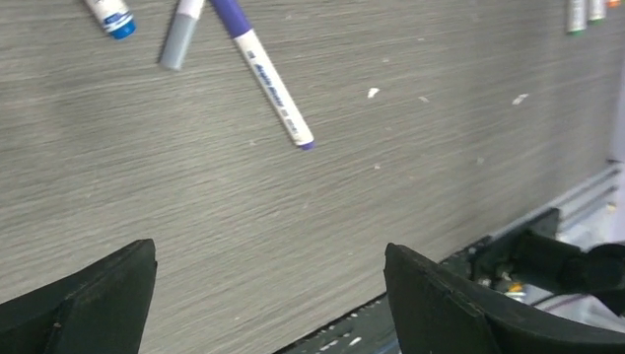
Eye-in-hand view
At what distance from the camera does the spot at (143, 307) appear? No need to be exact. Approx. 130 millimeters
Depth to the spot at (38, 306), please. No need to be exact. Approx. 80 millimeters
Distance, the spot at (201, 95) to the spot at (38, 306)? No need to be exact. Approx. 193 millimeters
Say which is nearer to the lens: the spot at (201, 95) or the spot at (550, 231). The spot at (201, 95)
